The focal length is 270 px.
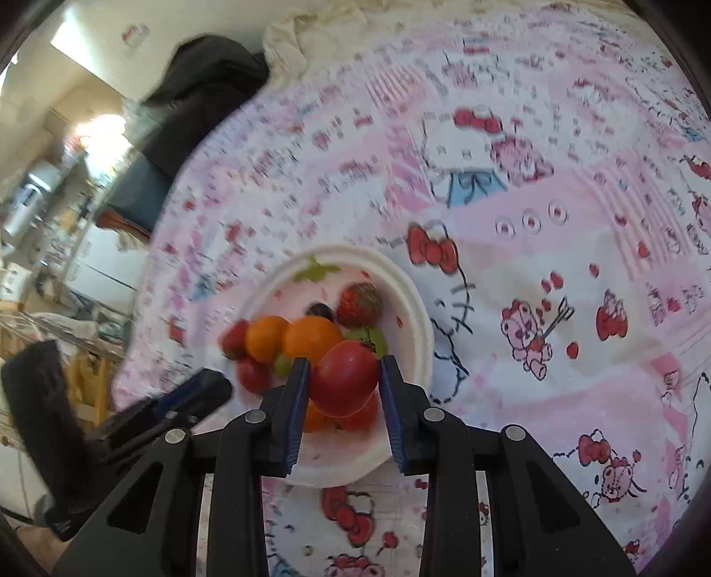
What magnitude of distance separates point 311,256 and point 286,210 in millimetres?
100

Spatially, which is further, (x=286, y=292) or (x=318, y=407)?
(x=286, y=292)

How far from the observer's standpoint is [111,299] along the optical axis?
1.793 metres

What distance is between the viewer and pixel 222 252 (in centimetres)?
33.8

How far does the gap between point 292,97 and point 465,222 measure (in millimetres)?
594

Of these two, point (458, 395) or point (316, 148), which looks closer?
point (458, 395)

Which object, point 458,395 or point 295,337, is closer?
point 458,395

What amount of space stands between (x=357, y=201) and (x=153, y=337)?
1.176ft

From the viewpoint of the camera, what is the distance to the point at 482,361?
15.5cm

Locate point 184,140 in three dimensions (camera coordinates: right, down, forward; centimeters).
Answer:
(-44.1, -42.6, 57.3)

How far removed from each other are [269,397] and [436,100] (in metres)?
0.340

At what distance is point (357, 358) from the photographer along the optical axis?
117 mm

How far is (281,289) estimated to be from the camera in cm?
26.1

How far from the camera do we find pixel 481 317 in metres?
0.163

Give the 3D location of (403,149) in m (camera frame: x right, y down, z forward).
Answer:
(0.061, -0.150, 0.250)

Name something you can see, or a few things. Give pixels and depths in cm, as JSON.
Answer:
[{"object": "plate", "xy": [417, 320], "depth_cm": 17.5}, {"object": "red tomato", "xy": [343, 381], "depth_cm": 11.2}]

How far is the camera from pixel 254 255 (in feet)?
0.976

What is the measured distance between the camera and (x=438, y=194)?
20.4 cm
